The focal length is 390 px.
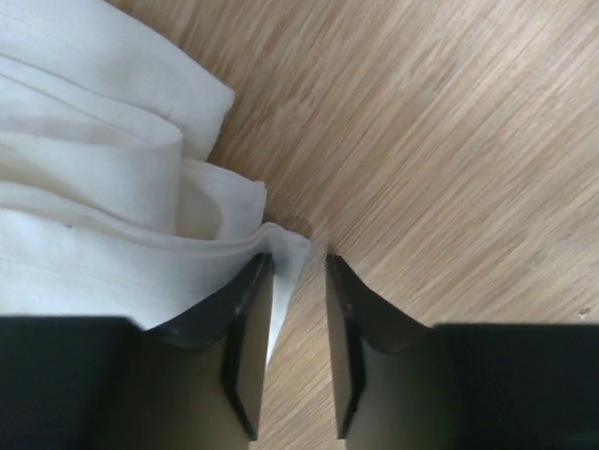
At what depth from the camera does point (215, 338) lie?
7.1 centimetres

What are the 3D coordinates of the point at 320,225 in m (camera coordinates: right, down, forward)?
(0.008, 0.000, 0.145)

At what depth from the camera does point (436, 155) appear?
0.419ft

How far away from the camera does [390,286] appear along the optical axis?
0.511 ft

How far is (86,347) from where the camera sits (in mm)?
34

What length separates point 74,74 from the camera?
12.1 cm

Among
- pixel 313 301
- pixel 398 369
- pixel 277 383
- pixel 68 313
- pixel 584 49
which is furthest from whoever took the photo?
pixel 277 383

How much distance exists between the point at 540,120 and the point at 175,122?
11.4 centimetres

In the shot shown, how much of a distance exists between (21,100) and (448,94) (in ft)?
0.436

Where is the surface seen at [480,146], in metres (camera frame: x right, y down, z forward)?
(0.058, -0.025, 0.125)

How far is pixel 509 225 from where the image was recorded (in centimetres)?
13.7

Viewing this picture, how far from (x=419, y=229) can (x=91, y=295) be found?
0.372 ft

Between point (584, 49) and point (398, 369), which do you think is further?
point (584, 49)

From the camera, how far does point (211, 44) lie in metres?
0.118

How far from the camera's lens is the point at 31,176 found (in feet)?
0.379

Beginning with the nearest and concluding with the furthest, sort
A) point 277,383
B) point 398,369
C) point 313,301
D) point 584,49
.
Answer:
point 398,369 < point 584,49 < point 313,301 < point 277,383

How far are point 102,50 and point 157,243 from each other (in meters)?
0.061

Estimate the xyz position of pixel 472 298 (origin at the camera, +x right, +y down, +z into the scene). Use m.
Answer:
(0.068, 0.029, 0.155)

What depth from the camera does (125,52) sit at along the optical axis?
0.118m

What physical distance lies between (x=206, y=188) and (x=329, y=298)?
5.7cm

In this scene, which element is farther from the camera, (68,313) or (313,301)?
(313,301)

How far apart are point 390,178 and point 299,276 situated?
0.054 meters

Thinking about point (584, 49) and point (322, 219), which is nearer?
point (584, 49)
